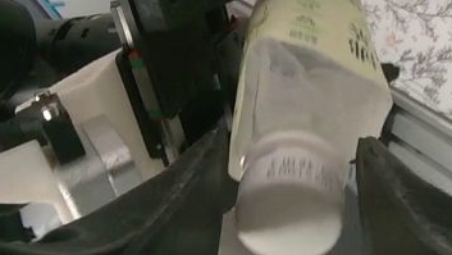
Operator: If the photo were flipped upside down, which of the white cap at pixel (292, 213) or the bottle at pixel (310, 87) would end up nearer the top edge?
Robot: The white cap.
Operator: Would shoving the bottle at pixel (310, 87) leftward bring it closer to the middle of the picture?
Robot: Yes.
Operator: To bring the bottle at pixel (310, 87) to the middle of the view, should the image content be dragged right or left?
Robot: Left.
